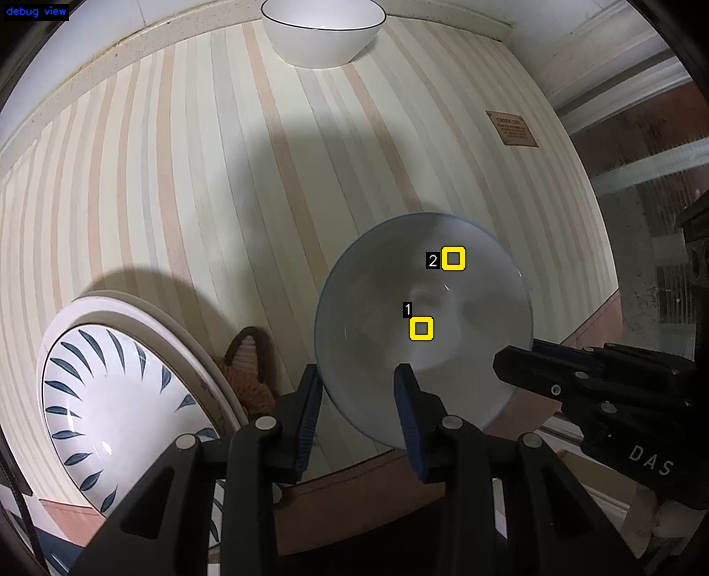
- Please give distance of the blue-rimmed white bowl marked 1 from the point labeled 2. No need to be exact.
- 47 millimeters
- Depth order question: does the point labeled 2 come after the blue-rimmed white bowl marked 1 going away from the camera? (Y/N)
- N
